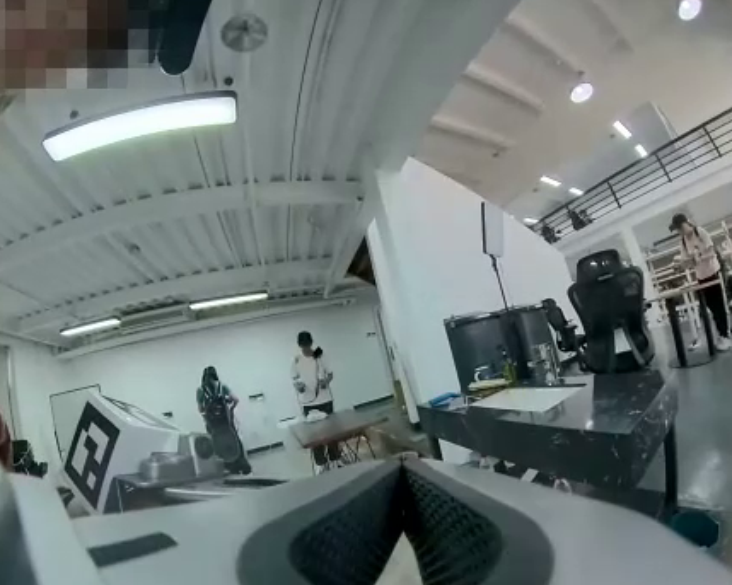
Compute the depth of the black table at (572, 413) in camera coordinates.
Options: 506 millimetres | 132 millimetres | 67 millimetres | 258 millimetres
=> 506 millimetres
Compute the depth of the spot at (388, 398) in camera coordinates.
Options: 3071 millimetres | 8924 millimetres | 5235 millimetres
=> 5235 millimetres
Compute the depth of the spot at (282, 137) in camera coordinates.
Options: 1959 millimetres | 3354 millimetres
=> 1959 millimetres
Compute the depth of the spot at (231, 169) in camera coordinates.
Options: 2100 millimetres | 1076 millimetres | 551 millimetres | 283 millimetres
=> 2100 millimetres
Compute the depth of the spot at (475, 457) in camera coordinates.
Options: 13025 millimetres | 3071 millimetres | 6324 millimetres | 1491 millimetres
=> 1491 millimetres
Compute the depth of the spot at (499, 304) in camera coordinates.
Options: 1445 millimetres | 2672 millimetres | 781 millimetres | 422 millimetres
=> 2672 millimetres
